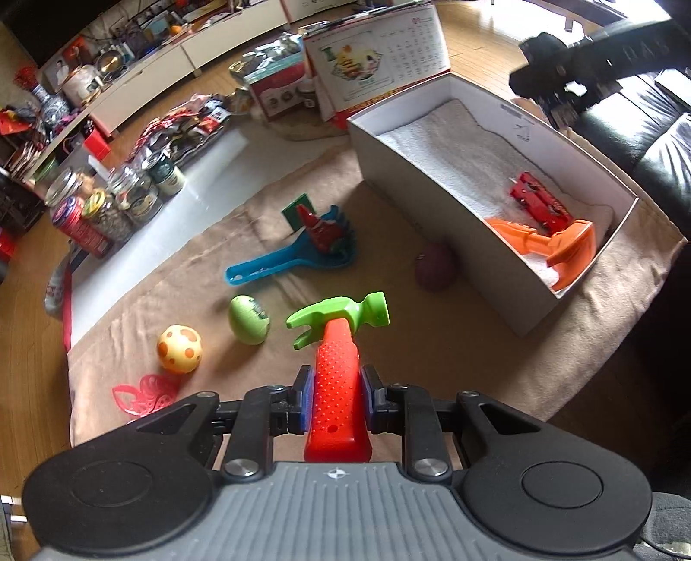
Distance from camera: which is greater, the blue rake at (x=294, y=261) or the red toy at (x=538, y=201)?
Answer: The blue rake.
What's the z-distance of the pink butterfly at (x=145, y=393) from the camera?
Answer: 0.362 m.
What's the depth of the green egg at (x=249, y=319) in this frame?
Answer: 0.355 m.
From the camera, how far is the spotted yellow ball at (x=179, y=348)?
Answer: 0.362 m.
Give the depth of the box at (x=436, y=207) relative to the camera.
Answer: 0.320 m.
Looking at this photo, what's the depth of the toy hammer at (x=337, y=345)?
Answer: 0.161 m.
